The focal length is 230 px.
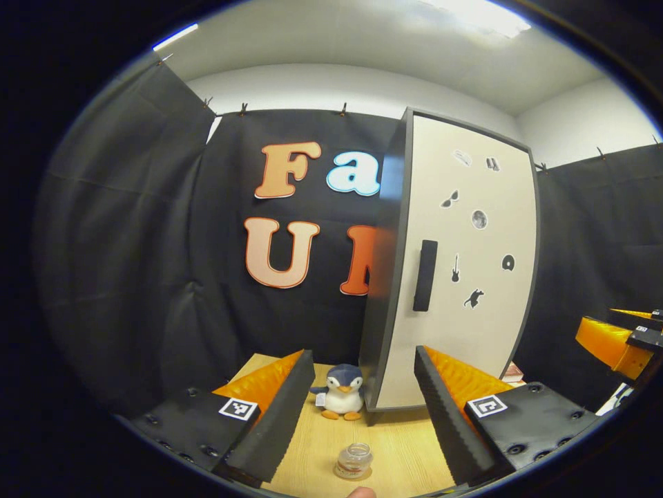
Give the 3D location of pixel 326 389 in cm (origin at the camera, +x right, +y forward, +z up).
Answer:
(-3.0, 52.5, -46.5)

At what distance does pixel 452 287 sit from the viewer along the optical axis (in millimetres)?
399

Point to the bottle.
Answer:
(353, 460)

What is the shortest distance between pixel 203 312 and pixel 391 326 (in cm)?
85.1

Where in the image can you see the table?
(403, 449)

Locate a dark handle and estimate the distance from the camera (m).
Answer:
(424, 275), 0.392 m

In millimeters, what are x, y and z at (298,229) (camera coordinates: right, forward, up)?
(-134, 886, 87)

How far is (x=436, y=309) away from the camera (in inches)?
15.79

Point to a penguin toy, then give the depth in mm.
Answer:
[342, 401], 482 mm

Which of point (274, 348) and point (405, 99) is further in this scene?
point (405, 99)

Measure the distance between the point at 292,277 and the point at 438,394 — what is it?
831 millimetres

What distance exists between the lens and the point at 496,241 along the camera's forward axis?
38.8 centimetres

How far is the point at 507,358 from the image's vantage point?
0.373 meters

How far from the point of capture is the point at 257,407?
0.069 metres

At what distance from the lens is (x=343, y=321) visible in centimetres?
85.7

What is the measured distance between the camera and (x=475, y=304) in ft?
1.293

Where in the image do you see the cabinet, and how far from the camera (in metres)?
[455,276], 0.399 metres

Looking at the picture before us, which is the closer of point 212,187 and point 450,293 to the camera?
point 450,293

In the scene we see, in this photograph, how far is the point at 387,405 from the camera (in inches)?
15.84

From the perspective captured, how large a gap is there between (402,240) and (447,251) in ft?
0.322

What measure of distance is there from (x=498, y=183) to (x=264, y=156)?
947 mm

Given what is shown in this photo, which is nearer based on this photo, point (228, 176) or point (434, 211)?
point (434, 211)
